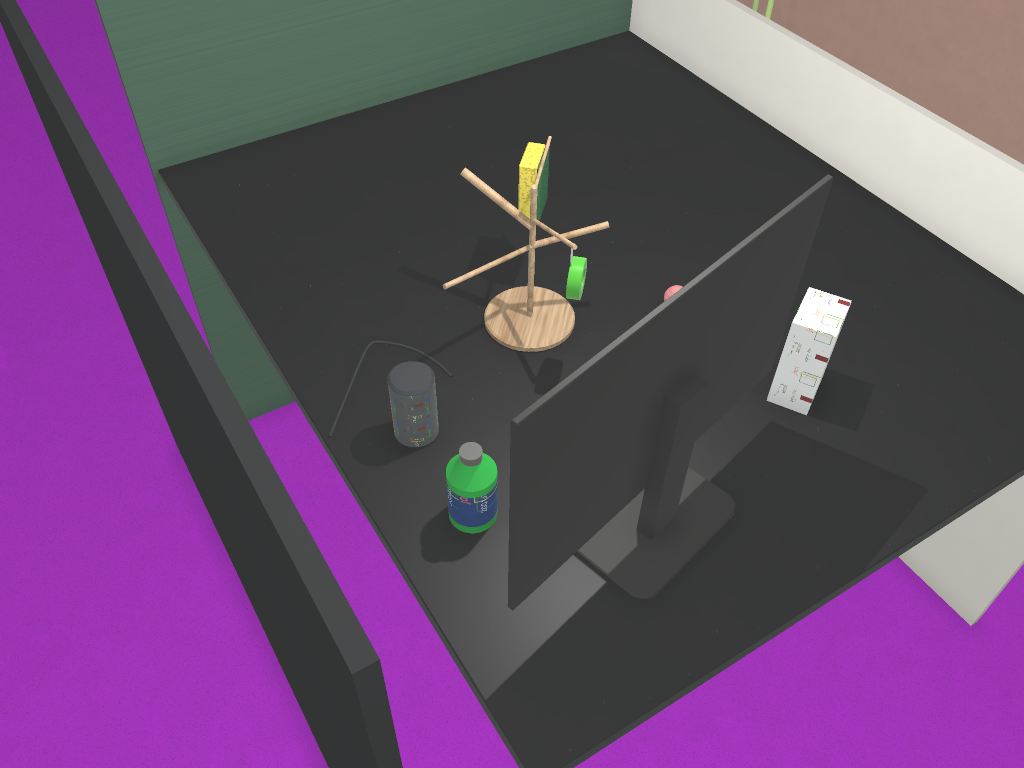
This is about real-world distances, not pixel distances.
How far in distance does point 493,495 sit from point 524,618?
16.3 centimetres

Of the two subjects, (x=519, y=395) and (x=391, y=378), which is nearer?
(x=391, y=378)

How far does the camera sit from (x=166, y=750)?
1799mm

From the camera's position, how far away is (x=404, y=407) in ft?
4.125

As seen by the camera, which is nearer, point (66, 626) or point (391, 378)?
point (391, 378)

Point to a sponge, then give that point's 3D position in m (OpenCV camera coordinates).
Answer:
(530, 176), at (0.028, -0.315, 1.368)

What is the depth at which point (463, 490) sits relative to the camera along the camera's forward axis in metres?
1.157

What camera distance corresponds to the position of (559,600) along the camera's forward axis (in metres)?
1.159

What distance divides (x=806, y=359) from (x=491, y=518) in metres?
0.512

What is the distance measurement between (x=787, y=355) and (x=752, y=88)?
2.867ft

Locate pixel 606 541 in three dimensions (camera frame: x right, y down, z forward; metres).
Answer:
(0.127, 0.211, 1.208)

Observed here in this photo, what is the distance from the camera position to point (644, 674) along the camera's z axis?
109.2 centimetres

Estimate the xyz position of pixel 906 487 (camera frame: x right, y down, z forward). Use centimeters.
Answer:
(56.4, 14.8, 128.7)

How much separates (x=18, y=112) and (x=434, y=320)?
8.978 ft

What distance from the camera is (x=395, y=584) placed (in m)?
2.059

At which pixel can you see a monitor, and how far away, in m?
(652,421), 1.047 m

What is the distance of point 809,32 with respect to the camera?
3.614m

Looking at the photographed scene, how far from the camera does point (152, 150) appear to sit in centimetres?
177.0

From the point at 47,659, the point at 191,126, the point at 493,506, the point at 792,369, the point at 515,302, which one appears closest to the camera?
the point at 493,506
